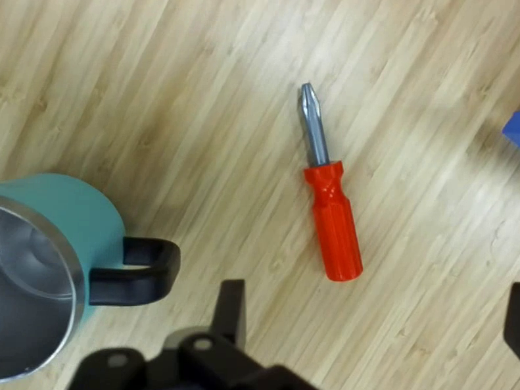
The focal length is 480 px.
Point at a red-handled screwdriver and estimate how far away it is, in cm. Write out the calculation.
Pixel: (327, 185)
Edges: (305, 83), (346, 281)
Apparent size = √((346 − 305)² + (281 − 83)²) = 202 px
Physical size ≈ 13.0 cm
Depth = focal length × physical size / apparent size = 480 × 13.0 / 202 = 30.9 cm
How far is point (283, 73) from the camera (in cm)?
30.6
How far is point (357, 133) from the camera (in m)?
0.320
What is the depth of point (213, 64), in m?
0.300
